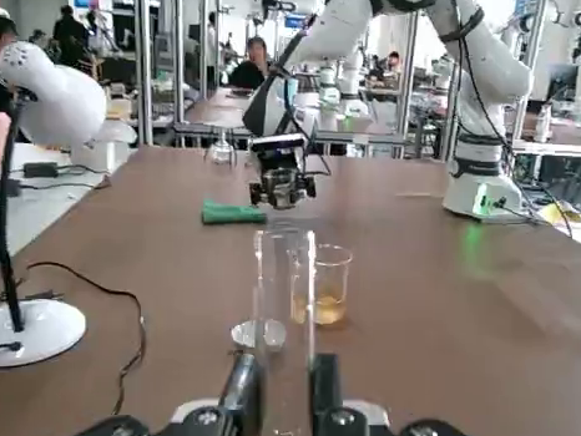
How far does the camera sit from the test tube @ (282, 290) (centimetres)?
approx. 14.1 cm
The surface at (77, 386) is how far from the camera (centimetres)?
approx. 55.0 cm
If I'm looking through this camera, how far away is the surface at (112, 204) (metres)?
approx. 1.174 m
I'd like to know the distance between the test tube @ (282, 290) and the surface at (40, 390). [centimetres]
approx. 51.3 cm
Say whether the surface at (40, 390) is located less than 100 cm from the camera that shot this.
yes
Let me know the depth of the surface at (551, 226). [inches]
approx. 47.2 in
